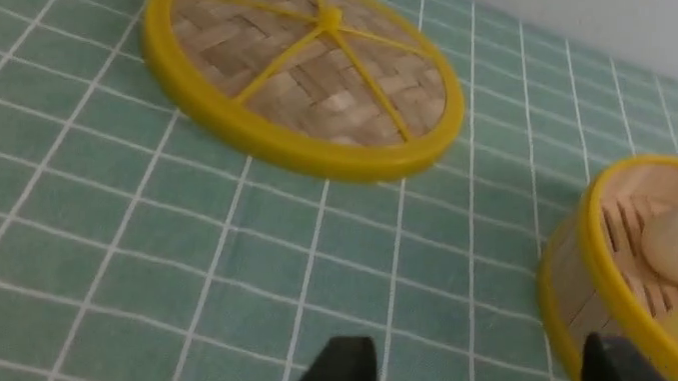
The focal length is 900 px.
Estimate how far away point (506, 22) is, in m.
0.829
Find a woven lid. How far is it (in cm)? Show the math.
Position in the image: (288, 60)
Opposite edges: (146, 15), (459, 127)
Size in the image = sqrt((459 - 146)^2 + (127 - 15)^2) = 332 px
Actual size: about 21.8 cm
Distance from the camera = focal length * actual size / size in the image = 900 * 21.8 / 332 = 59.1 cm
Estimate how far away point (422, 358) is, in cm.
47.9
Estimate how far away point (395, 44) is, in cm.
65.8
